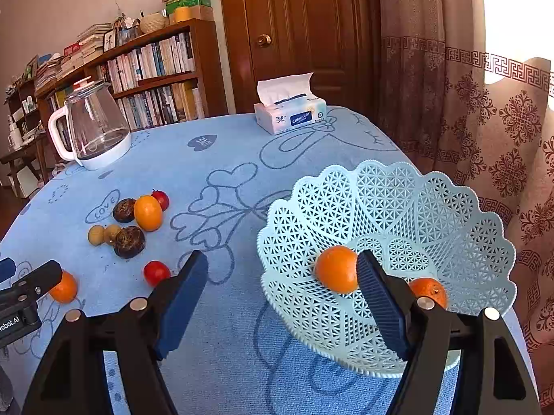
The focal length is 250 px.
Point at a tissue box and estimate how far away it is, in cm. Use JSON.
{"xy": [292, 114], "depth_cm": 46.6}
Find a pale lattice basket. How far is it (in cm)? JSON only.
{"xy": [422, 225], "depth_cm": 22.8}
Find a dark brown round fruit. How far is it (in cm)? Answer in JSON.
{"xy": [131, 239], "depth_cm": 24.2}
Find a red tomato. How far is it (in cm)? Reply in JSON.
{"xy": [155, 270], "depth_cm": 20.2}
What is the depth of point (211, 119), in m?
0.590
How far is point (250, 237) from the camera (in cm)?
25.8
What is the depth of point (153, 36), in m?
0.911
